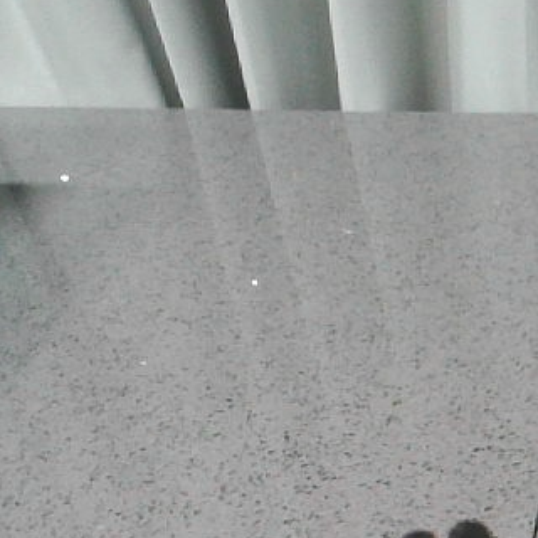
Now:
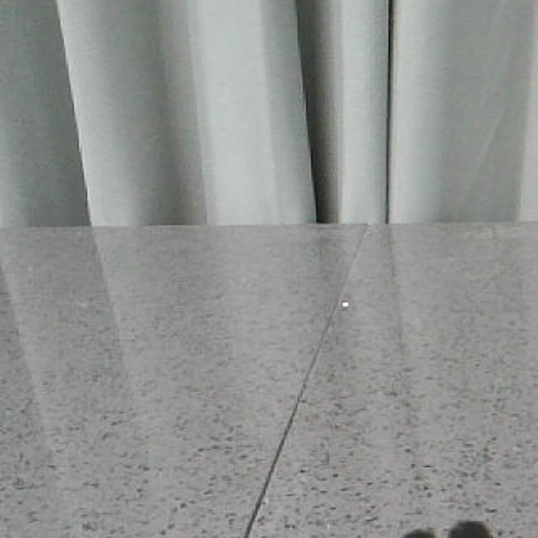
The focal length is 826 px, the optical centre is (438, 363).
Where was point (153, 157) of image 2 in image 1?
[402, 38]
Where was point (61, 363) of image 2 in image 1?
[338, 313]
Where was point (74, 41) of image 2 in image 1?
out of view
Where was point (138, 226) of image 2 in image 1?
[388, 112]
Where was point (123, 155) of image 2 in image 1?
[374, 39]
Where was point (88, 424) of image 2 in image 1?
[371, 398]
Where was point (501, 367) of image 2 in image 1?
out of view
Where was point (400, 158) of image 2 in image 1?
out of view
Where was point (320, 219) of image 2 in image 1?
out of view
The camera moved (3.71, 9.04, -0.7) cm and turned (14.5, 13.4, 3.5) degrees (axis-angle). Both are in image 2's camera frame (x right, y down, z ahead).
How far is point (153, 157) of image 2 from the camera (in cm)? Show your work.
In image 1: (402, 38)
Lens distortion: small
Corrected for the turn = (402, 38) rotated by (-14.5, -13.4, -3.5) degrees = (197, 263)
Shift in y = 263 - 157 = 106 px
Pixels from centre = 263 - 363 = -100 px
Depth = (focal length * move down - pixels from centre * move ahead) / shift = (826 * 9.04 - (-100) * (-0.7)) / 106 = (7467.04 - 70) / 106 = 7397.04 / 106 = 69.8 cm
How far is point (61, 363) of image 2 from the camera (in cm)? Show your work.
In image 1: (338, 313)
Lens distortion: small
Corrected for the turn = (338, 313) rotated by (-14.5, -13.4, -3.5) degrees = (131, 541)
Shift in y = 541 - 363 = 178 px
Pixels from centre = 541 - 363 = 178 px
Depth = (focal length * move down - pixels from centre * move ahead) / shift = (826 * 9.04 - 178 * (-0.7)) / 178 = (7467.04 - (-124.6)) / 178 = 7591.64 / 178 = 42.6 cm
